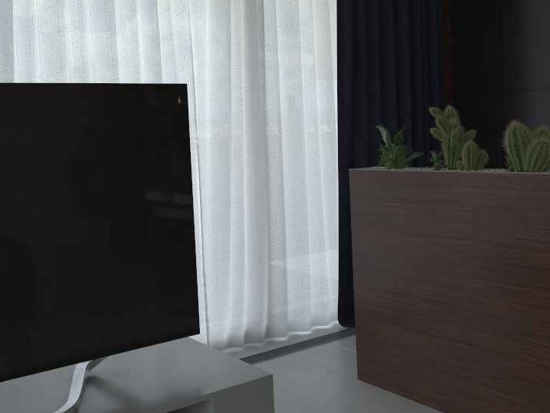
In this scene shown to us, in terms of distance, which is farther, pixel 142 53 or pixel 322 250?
pixel 322 250

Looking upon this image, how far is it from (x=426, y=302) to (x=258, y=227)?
3.77ft

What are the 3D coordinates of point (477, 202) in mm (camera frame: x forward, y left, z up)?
(2516, -748, 16)

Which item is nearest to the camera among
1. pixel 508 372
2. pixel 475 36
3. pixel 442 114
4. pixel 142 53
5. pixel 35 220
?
pixel 35 220

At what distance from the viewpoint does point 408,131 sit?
13.8 feet

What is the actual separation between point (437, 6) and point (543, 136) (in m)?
2.26

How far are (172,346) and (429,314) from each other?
3.78 feet

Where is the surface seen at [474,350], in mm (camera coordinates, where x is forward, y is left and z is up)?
(2606, -753, -541)

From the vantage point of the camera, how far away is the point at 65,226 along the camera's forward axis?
5.45ft

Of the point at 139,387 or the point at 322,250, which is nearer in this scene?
the point at 139,387

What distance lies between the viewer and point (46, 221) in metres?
1.63

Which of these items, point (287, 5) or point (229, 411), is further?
point (287, 5)

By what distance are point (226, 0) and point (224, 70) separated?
0.36m

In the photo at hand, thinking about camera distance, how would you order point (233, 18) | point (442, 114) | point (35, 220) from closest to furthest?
1. point (35, 220)
2. point (442, 114)
3. point (233, 18)

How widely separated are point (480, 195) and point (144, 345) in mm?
1364

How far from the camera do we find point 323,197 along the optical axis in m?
3.97

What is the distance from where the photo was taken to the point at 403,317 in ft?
9.45

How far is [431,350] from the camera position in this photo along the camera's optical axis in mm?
2776

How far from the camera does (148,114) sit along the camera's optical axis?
5.83 feet

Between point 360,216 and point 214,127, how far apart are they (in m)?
0.95

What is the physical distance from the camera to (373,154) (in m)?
4.08

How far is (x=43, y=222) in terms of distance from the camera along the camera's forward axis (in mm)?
1629

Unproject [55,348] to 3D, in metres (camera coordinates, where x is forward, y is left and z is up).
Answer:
(1.67, 0.54, -0.35)
